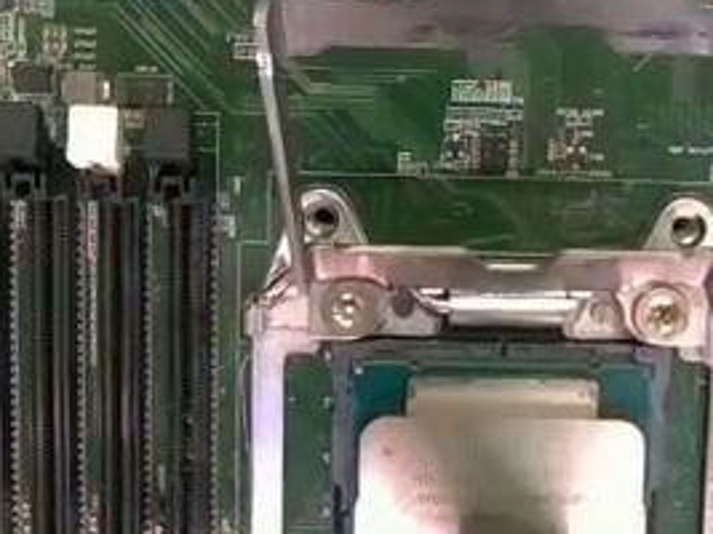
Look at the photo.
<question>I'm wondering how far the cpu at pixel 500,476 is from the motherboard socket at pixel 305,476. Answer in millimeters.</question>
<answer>About 31 mm apart.</answer>
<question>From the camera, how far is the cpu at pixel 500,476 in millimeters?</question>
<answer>About 158 mm.</answer>
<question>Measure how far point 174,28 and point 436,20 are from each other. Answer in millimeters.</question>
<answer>66 mm</answer>
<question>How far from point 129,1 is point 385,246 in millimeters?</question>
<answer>Straight line: 53 mm.</answer>
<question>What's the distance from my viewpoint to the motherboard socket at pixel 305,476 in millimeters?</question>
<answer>About 168 mm.</answer>
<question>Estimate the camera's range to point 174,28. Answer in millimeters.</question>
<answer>About 160 mm.</answer>
